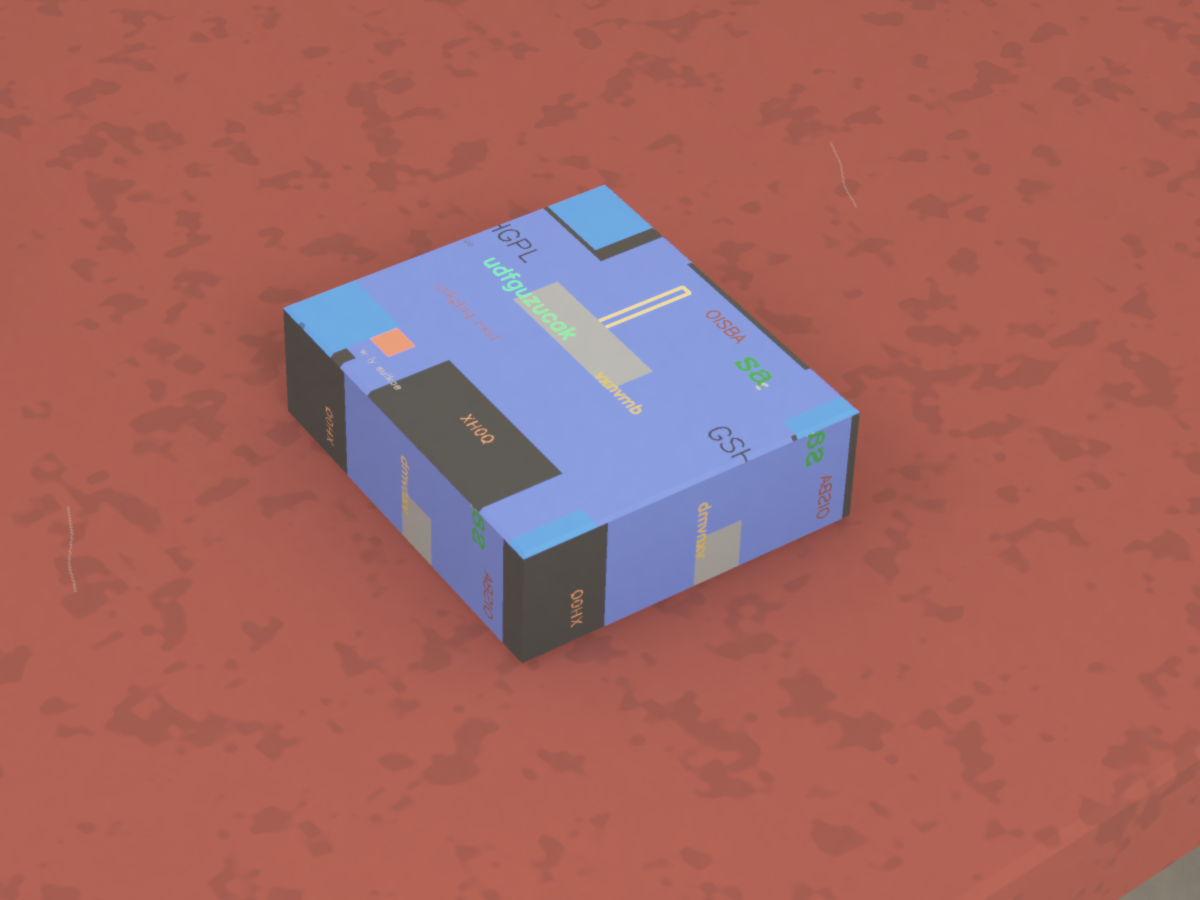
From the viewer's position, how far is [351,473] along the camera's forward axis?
643 millimetres

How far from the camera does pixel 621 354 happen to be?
0.633 meters

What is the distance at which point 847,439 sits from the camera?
0.626 metres

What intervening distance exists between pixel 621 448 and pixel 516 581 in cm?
3.4

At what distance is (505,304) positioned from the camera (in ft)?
2.112

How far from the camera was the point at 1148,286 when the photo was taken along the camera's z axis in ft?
2.289

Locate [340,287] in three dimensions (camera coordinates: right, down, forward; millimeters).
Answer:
(-50, -31, 646)

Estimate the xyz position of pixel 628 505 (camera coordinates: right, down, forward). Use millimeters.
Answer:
(5, 10, 601)

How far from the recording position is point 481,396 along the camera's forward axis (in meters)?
0.623

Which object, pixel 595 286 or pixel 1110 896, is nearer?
pixel 1110 896

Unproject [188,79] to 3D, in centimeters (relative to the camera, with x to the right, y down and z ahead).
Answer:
(-9.2, -8.3, 74.6)

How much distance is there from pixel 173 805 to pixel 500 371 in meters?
0.106

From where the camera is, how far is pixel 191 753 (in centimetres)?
58.9

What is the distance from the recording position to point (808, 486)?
627 mm

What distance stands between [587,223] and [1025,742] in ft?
0.465

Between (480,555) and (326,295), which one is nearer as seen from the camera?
(480,555)

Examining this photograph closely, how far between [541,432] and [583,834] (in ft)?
0.261

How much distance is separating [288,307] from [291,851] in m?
0.118

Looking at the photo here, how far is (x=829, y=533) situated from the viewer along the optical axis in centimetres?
63.7

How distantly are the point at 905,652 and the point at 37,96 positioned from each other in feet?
0.814
